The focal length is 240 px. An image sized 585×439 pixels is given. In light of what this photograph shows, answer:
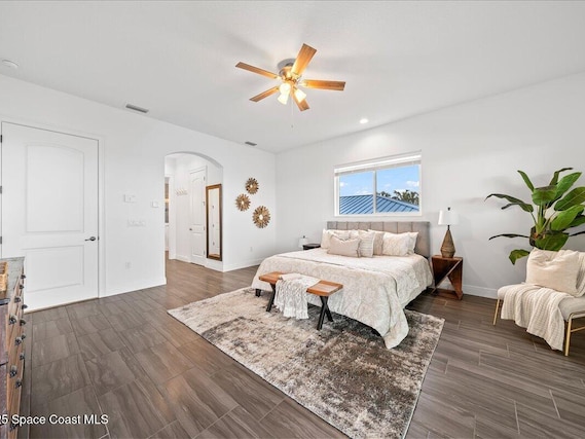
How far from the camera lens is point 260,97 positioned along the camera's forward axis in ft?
9.52

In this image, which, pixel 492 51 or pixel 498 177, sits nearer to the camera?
pixel 492 51

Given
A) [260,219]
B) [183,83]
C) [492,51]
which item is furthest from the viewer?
[260,219]

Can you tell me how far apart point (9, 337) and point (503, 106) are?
546 centimetres

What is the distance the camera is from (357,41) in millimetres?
2362

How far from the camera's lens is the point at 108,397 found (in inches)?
67.4

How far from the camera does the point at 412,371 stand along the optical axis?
1900 mm

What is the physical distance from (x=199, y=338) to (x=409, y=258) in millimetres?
2979

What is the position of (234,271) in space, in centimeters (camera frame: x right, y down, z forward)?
(-127, 118, 544)

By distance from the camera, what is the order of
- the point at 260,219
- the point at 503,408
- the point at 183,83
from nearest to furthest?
the point at 503,408
the point at 183,83
the point at 260,219

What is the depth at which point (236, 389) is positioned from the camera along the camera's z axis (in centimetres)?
177

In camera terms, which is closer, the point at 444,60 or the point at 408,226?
the point at 444,60

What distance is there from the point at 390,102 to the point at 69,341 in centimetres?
492

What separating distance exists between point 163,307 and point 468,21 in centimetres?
461

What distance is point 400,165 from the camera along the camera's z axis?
448 centimetres

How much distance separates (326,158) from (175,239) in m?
5.05

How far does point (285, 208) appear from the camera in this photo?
636 cm

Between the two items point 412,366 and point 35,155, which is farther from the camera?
point 35,155

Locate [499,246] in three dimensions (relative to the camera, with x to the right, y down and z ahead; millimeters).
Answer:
(3019, 392, 3444)

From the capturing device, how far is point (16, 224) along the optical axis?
317 centimetres

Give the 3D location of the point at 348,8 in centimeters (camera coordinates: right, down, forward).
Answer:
(47, -175, 199)

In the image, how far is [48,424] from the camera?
1.51m

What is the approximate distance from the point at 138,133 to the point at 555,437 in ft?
18.6
